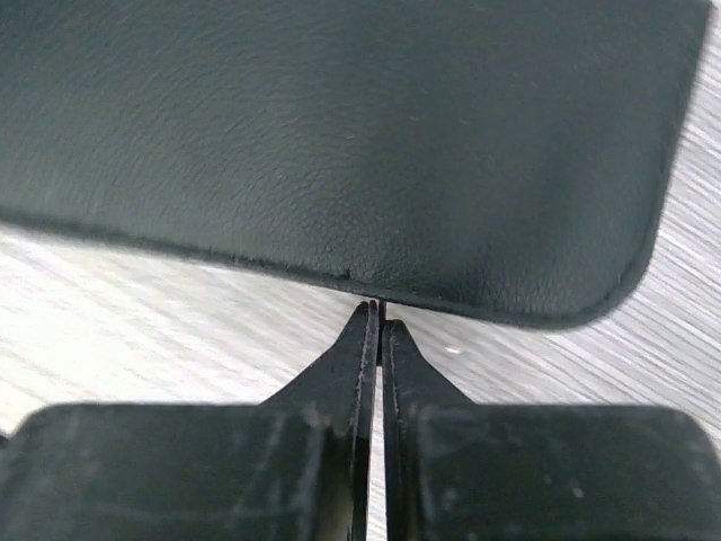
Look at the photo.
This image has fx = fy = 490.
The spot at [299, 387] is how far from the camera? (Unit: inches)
approximately 3.5 inches
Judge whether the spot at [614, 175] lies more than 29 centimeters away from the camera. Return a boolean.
false
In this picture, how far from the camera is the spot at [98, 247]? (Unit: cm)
approximately 17.4 centimeters
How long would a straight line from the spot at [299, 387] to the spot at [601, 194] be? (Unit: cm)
approximately 10.1 centimeters
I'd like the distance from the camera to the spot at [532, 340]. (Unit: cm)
approximately 16.6 centimeters
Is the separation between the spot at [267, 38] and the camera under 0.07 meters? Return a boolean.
false
